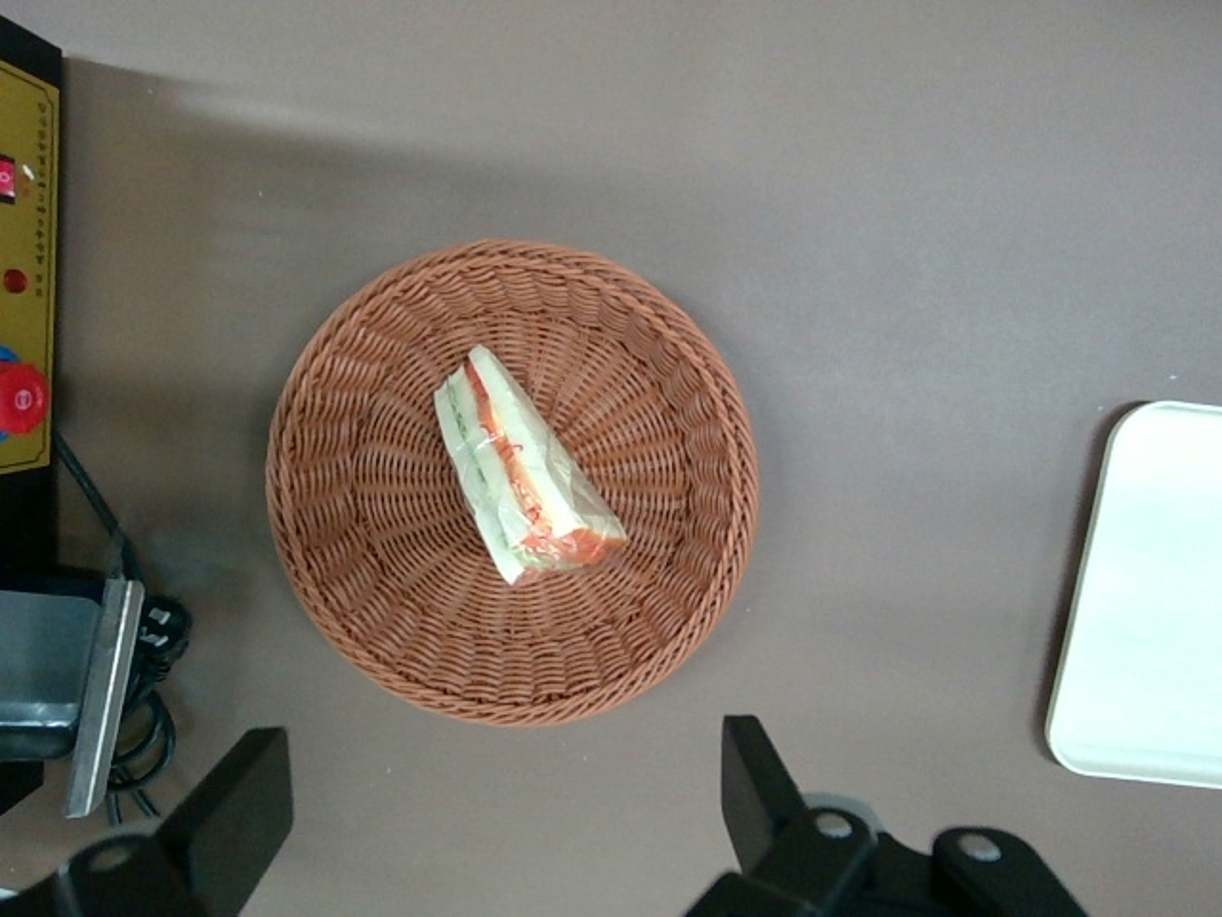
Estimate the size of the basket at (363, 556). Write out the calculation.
Physical size: about 29.4 cm
Edges: (266, 483), (755, 483)
Size in the image = 755 - 266 = 489 px
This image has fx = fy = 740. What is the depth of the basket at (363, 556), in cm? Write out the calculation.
Depth = focal length * physical size / size in the image = 740 * 29.4 / 489 = 44.5 cm
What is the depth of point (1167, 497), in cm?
49.5
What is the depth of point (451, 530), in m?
0.49
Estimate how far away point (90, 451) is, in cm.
49.1
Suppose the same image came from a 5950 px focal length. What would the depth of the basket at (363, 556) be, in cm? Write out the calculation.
Depth = focal length * physical size / size in the image = 5950 * 29.4 / 489 = 357.7 cm
